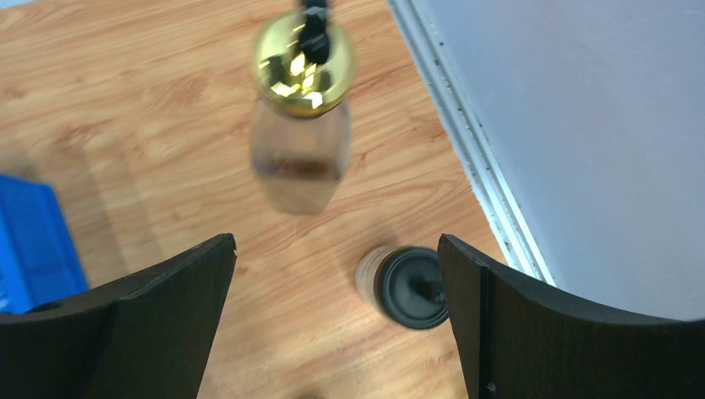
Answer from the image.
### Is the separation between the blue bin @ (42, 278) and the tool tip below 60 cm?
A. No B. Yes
B

